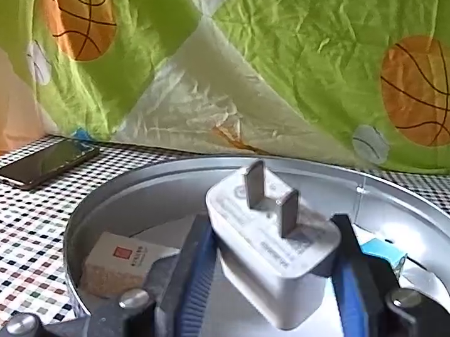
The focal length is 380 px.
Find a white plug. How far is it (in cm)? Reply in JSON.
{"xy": [275, 238], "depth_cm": 9.7}
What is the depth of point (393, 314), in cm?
7.2
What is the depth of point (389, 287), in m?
0.082
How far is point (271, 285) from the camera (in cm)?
9.5
